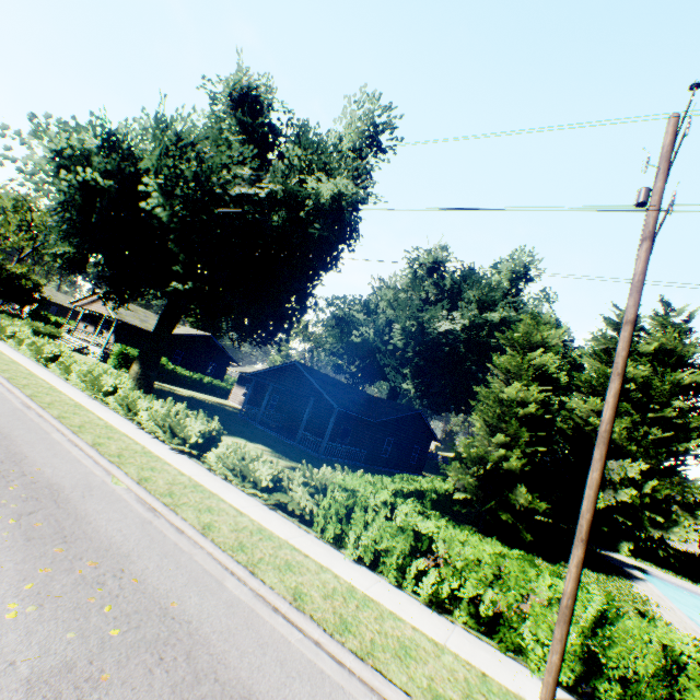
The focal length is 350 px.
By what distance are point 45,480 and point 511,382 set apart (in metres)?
19.1

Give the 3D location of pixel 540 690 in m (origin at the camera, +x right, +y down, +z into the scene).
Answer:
(3.22, 5.75, 5.91)

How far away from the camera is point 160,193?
16438mm

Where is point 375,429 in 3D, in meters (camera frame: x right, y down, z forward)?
(2.00, 6.18, 27.30)

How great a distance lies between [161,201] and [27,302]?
134 ft

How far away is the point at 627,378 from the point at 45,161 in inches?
1883

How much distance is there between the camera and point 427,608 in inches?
300

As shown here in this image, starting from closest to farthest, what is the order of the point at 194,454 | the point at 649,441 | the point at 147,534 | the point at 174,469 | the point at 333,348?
the point at 147,534 → the point at 174,469 → the point at 194,454 → the point at 649,441 → the point at 333,348

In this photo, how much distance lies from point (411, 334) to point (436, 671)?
29848mm

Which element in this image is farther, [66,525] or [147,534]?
[147,534]

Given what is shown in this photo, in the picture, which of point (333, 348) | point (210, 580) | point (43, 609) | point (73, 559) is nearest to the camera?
point (43, 609)

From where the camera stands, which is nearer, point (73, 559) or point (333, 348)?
point (73, 559)

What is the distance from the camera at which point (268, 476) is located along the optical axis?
11328mm

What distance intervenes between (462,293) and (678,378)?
21.8m

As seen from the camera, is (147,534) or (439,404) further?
(439,404)

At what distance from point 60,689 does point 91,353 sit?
39.1 metres

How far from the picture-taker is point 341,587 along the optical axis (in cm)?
720

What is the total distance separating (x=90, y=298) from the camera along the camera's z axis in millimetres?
38688

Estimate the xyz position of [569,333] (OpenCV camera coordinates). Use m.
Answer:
(36.18, -2.80, 57.75)

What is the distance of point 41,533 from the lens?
5.71 m

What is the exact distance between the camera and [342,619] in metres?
6.12

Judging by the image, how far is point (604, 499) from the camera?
31078 mm

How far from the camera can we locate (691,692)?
18.6ft
